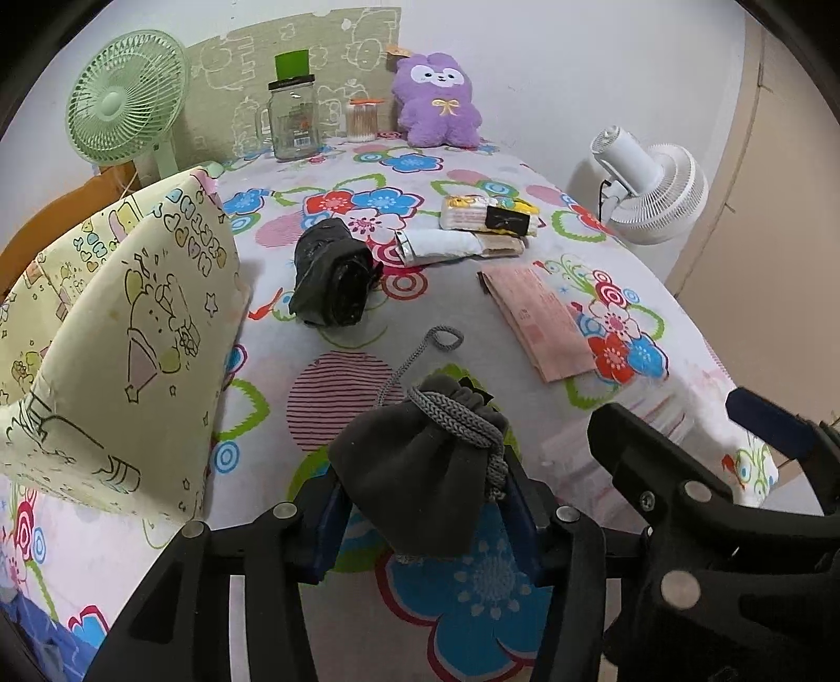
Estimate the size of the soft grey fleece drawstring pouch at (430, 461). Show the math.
Physical span ≈ 4.6 cm
Endpoints: (382, 406), (479, 518)
Span in pixels = √((479 - 382)² + (518 - 406)²) = 148 px
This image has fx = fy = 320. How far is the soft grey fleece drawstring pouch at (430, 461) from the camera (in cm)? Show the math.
Depth = focal length · physical span / span in pixels = 320 · 4.6 / 148 = 9.9 cm
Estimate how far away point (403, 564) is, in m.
0.11
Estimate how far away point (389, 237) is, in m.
0.24
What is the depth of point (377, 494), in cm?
9.1
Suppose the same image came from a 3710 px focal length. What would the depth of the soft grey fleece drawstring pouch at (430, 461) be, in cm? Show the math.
Depth = focal length · physical span / span in pixels = 3710 · 4.6 / 148 = 115.3 cm
